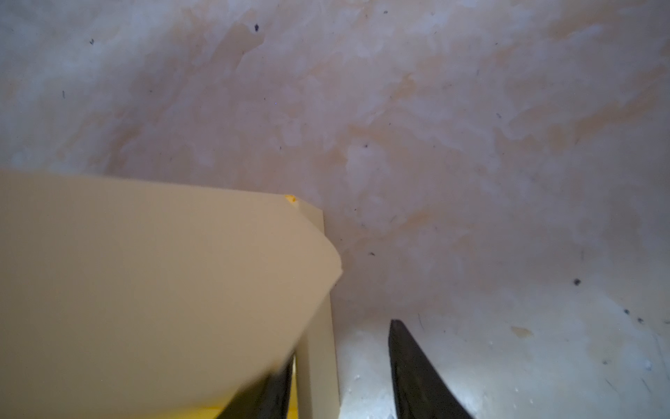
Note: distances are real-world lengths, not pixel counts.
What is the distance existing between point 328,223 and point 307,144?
49 mm

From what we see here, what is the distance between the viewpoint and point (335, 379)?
0.123m

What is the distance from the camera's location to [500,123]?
0.126 metres

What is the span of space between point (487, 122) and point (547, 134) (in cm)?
2.9

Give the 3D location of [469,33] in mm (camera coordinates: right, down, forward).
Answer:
(75, -92, 135)

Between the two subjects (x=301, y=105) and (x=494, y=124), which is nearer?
(x=494, y=124)

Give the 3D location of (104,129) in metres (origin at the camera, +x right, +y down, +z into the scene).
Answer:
(-0.184, -0.055, 0.184)

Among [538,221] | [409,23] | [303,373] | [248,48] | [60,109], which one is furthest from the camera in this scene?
[60,109]

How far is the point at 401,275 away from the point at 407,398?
0.187 feet

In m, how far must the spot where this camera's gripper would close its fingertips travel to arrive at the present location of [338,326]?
0.038

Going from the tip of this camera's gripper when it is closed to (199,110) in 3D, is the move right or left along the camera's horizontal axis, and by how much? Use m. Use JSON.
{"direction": "left", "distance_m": 0.099}

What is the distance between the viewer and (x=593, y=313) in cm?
10.8

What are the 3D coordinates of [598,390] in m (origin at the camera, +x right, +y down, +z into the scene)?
(0.115, 0.077, 0.104)

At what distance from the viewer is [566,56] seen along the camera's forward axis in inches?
4.86

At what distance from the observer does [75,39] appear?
0.670ft

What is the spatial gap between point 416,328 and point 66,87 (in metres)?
0.320

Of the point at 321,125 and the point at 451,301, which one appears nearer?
the point at 451,301

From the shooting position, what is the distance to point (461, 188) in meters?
0.126

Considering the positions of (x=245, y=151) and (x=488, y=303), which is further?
(x=245, y=151)

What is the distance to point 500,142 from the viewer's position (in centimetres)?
12.5

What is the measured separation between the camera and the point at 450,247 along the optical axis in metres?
0.123

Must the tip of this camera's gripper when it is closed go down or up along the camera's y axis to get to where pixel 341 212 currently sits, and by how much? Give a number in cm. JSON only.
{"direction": "up", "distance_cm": 4.6}

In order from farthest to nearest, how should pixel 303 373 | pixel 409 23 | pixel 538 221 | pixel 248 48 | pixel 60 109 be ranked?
pixel 60 109
pixel 248 48
pixel 409 23
pixel 538 221
pixel 303 373

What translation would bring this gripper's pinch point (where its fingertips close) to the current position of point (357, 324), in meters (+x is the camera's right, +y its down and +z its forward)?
(0.011, 0.011, 0.034)

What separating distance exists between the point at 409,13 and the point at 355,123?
0.237 ft

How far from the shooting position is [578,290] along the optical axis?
0.110 meters

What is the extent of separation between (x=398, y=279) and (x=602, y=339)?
9.2cm
